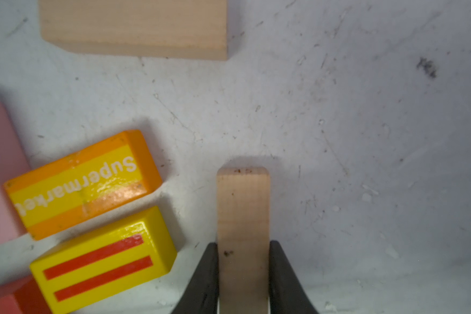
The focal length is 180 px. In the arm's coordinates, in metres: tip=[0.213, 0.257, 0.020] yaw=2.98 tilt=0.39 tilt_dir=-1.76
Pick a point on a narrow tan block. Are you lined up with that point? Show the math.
Narrow tan block: at (243, 206)
Going straight down, the gripper lands at: (239, 251)
Gap right in the picture ~ 0.002 m
Gap up in the picture ~ 0.027 m
Picture right, in the arm's axes = (cos(yaw), sin(yaw)) = (cos(2.98), sin(2.98)) = (-0.987, 0.161)
Picture up, in the arm's axes = (-sin(yaw), cos(yaw)) = (-0.161, -0.987)
Move = gap right * picture right + gap up * picture up = 0.002 * (-0.987, 0.161) + 0.027 * (-0.161, -0.987) = (-0.006, -0.026) m
New position = tip + move = (0.213, 0.257) + (-0.006, -0.026) = (0.207, 0.231) m
Length of the move = sqrt((-0.006)**2 + (-0.026)**2) = 0.027 m
Lined up (within 0.02 m)? 0.027 >= 0.02, so no
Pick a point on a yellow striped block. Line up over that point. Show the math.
Yellow striped block: at (104, 259)
Going straight down, the gripper lands at: (239, 251)
Gap right in the picture ~ -0.061 m
Gap up in the picture ~ 0.004 m
Picture right, in the arm's axes = (cos(yaw), sin(yaw)) = (cos(2.98), sin(2.98)) = (-0.987, 0.161)
Picture up, in the arm's axes = (-sin(yaw), cos(yaw)) = (-0.161, -0.987)
Move = gap right * picture right + gap up * picture up = -0.061 * (-0.987, 0.161) + 0.004 * (-0.161, -0.987) = (0.060, -0.014) m
New position = tip + move = (0.213, 0.257) + (0.060, -0.014) = (0.273, 0.243) m
Length of the move = sqrt(0.060**2 + (-0.014)**2) = 0.062 m
Lined up to begin with (within 0.02 m)? 0.062 >= 0.02, so no
